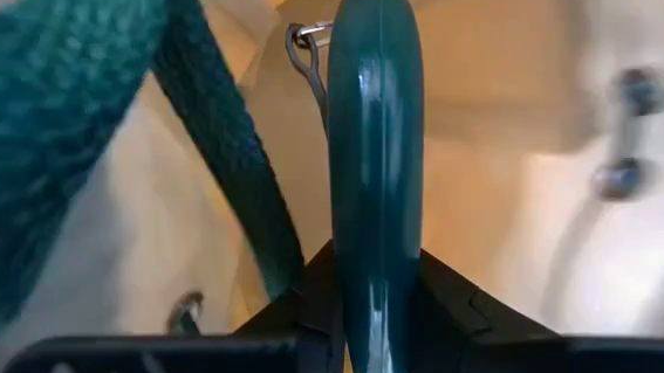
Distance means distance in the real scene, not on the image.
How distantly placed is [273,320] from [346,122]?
39mm

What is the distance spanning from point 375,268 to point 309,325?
0.021 metres

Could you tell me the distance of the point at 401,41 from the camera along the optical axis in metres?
0.073

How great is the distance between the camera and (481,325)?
6.1 cm

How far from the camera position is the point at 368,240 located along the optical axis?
0.077 metres

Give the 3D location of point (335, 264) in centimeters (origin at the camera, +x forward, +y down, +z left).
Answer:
(8.5, 1.8, -0.1)

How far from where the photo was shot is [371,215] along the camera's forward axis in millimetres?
76

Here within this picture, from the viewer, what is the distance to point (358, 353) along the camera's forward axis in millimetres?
80

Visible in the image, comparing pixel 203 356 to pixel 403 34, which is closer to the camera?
pixel 203 356

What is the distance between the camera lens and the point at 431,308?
0.240 ft

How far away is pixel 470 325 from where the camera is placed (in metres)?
0.061

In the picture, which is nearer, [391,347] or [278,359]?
[278,359]

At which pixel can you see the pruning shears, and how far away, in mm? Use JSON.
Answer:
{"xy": [374, 229], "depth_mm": 77}

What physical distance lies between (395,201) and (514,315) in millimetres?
29

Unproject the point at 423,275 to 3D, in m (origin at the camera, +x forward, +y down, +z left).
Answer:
(0.081, 0.019, -0.020)

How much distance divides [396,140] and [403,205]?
13 mm

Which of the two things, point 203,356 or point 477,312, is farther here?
point 477,312

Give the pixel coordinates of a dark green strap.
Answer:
(218, 160)

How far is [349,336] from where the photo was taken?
0.081 metres
